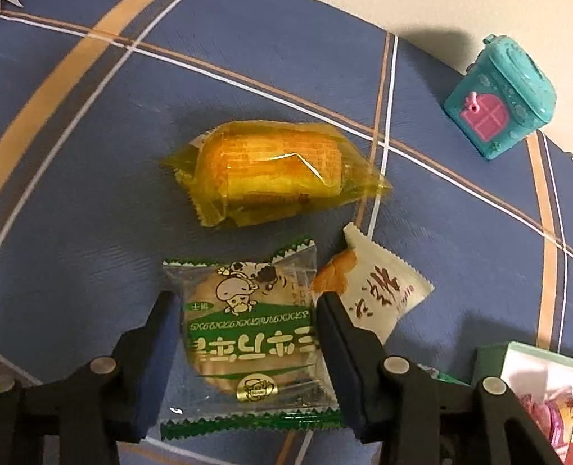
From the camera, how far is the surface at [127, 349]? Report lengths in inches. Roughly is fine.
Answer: Estimated at 3 in.
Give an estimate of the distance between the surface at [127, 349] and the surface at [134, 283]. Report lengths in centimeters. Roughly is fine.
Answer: About 10 cm.
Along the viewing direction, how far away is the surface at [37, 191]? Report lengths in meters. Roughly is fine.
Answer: Looks like 0.16 m.
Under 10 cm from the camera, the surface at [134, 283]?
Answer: No
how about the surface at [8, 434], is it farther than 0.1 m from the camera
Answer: No
